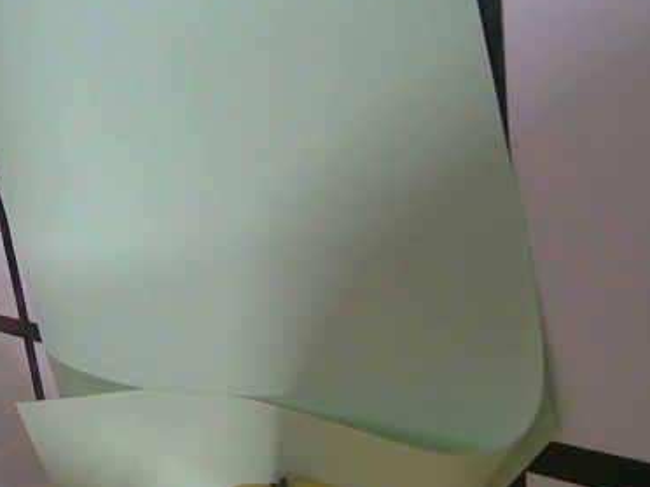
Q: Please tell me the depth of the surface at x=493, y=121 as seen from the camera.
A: 6.5 cm.
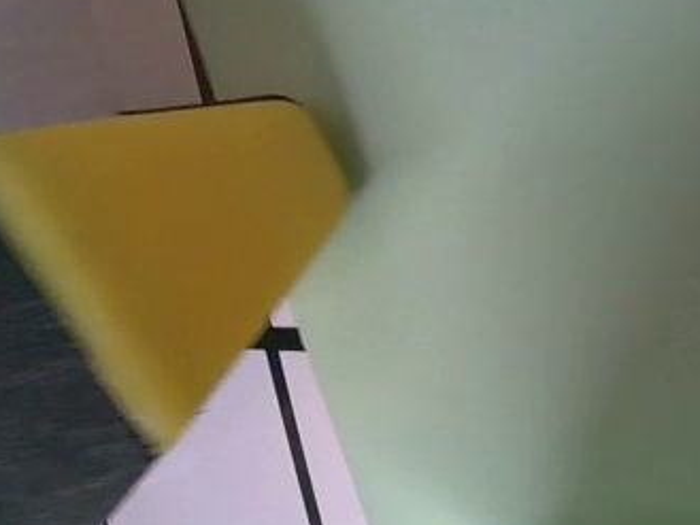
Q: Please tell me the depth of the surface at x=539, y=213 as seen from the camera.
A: 9.2 cm.
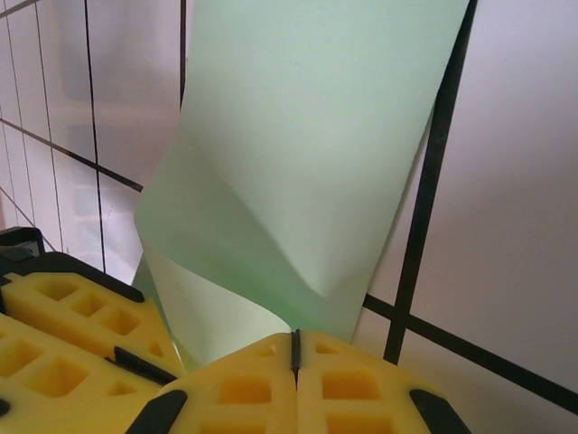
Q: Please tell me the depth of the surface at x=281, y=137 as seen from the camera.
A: 10.4 cm.
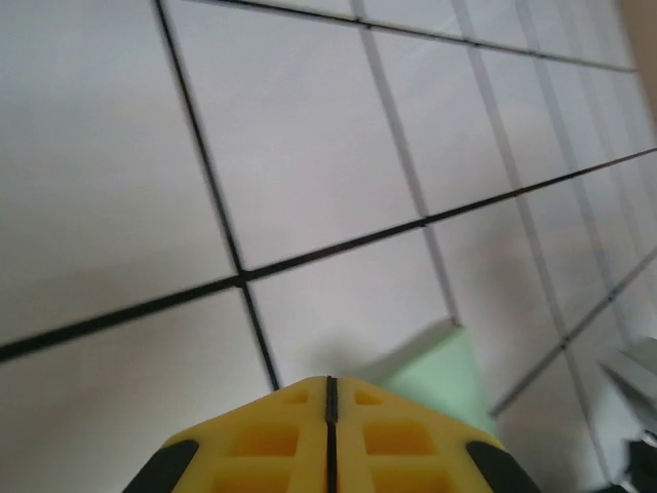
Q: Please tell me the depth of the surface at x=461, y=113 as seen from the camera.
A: 23.3 cm.
